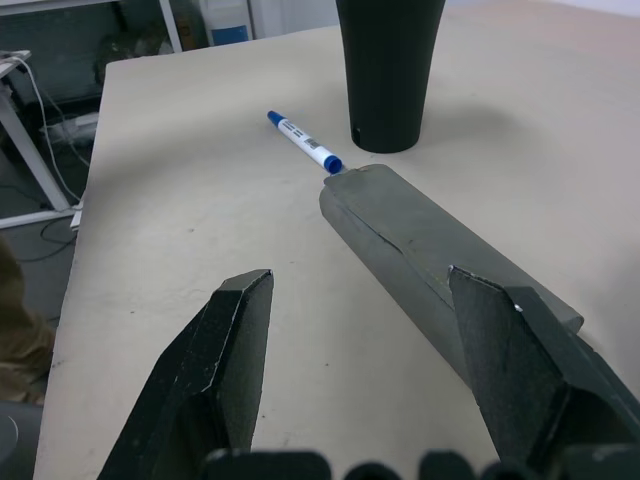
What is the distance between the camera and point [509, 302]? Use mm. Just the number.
72

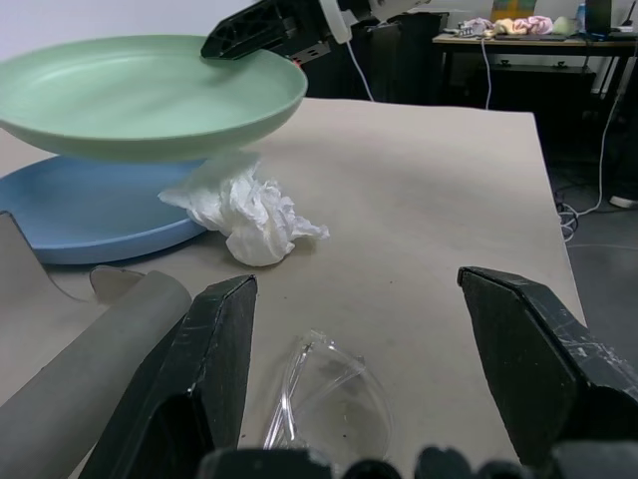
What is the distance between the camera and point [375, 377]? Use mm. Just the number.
167

